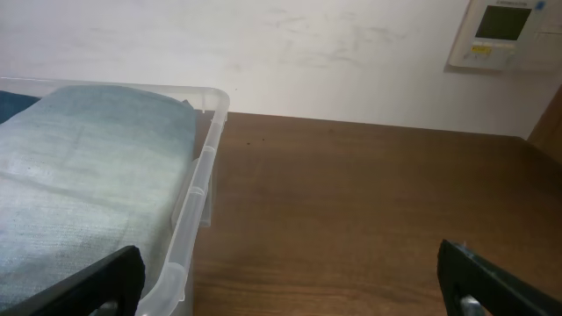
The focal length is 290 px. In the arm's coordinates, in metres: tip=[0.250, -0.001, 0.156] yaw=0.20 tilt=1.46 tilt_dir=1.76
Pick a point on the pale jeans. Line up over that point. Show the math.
Pale jeans: pixel (83, 175)
Going straight down, the gripper lands: below the image
Gap right in the image ~ -0.135 m
Gap up in the image ~ 0.100 m
Image right, in the arm's axes = (cos(yaw), sin(yaw)) = (cos(0.20), sin(0.20)) = (0.980, 0.199)
Image up, in the arm's axes = (-sin(yaw), cos(yaw)) = (-0.199, 0.980)
Move = gap right * image right + gap up * image up = -0.135 * (0.980, 0.199) + 0.100 * (-0.199, 0.980) = (-0.152, 0.071) m
Goal = tip + move = (0.250, -0.001) + (-0.152, 0.071) = (0.098, 0.070) m
Distance to move = sqrt((-0.152)**2 + 0.071**2) = 0.168 m
Lined up already (within 0.02 m)? 0.168 >= 0.02, so no
